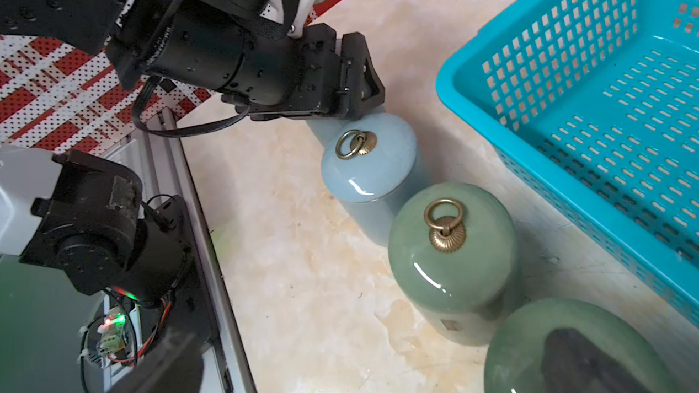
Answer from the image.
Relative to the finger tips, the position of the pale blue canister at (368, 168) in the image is higher.
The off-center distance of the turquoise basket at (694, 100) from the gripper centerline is 28.1 cm right.
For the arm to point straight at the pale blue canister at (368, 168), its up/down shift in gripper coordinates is 5.0 cm down.
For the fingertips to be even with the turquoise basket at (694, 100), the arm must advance 24.3 cm.
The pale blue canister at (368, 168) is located 19.1 cm from the end effector's fingertips.
